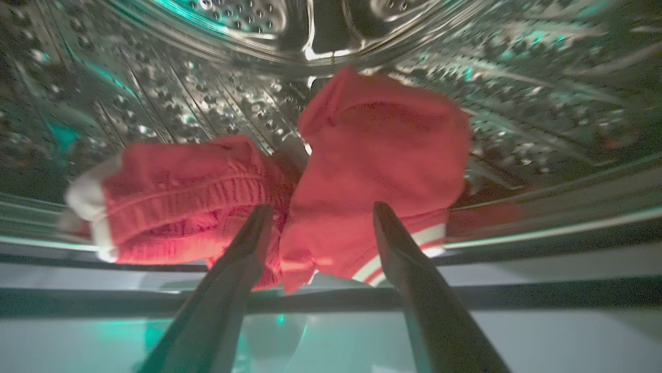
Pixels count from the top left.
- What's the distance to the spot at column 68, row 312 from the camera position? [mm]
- 129 millimeters.
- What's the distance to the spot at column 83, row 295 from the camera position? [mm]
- 135 millimeters.
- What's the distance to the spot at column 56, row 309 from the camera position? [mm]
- 125 millimeters.
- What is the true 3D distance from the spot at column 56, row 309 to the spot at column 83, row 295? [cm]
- 1.3 centimeters.
